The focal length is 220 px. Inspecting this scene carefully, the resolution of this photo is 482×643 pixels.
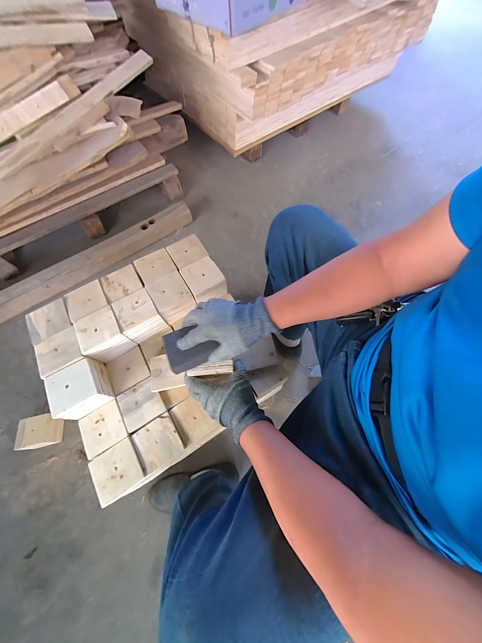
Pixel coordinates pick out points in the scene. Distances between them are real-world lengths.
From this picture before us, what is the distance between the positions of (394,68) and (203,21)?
4.742 feet

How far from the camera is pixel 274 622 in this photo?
0.737 feet

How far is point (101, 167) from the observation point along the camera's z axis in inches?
32.22

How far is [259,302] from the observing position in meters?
0.38

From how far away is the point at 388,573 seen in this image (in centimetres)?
17.2

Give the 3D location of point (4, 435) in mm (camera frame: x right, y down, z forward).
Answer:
(-847, 409, 783)

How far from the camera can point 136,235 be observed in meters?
1.01

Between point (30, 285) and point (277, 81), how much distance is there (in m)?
1.29

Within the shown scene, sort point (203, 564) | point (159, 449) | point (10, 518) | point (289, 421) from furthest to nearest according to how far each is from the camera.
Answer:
point (10, 518)
point (159, 449)
point (289, 421)
point (203, 564)

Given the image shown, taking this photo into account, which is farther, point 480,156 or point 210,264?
point 480,156

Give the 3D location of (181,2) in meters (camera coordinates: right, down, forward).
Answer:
(-0.178, -0.958, 0.656)

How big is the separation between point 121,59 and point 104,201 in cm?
48.3

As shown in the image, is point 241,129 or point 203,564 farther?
point 241,129

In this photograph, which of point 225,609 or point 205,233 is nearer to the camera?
point 225,609

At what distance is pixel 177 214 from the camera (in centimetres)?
104.7

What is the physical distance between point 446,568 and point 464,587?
17 millimetres

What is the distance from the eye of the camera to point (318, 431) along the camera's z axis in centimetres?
35.2

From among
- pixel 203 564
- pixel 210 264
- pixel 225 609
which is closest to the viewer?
pixel 225 609

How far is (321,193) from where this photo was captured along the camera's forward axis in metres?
1.18

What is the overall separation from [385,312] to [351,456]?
0.23 m

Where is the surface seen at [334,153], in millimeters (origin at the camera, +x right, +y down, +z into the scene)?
(585, -1048, 1366)

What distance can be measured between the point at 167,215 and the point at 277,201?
57.8cm

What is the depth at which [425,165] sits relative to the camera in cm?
125.8
